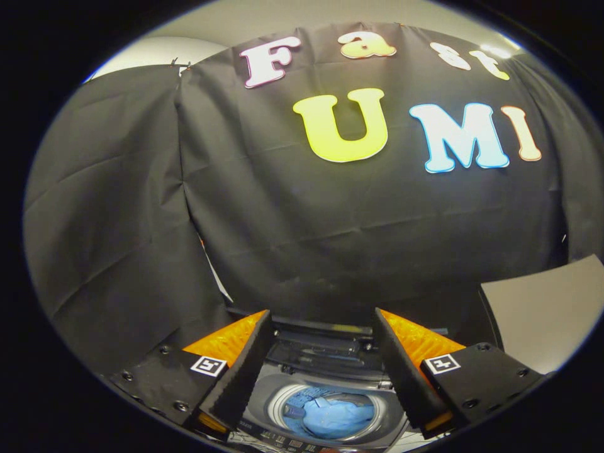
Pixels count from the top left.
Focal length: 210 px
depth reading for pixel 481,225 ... 57.2 cm
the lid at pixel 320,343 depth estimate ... 25.0 cm
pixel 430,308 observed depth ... 73.8 cm
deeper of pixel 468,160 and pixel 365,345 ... pixel 468,160
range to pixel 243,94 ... 63.7 cm
